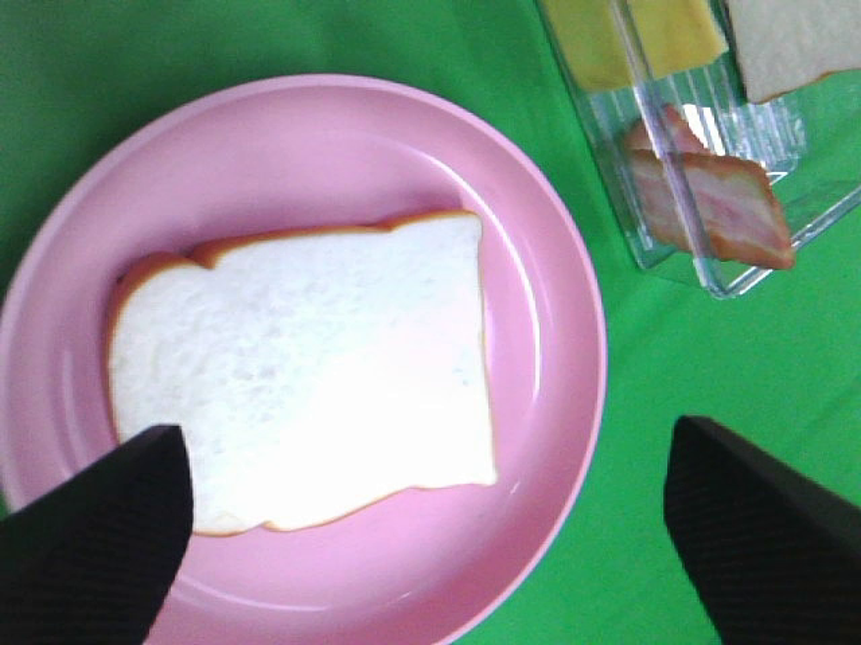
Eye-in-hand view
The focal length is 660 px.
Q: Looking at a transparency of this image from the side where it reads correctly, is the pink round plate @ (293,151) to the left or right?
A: left
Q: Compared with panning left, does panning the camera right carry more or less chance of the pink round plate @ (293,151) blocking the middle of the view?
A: less
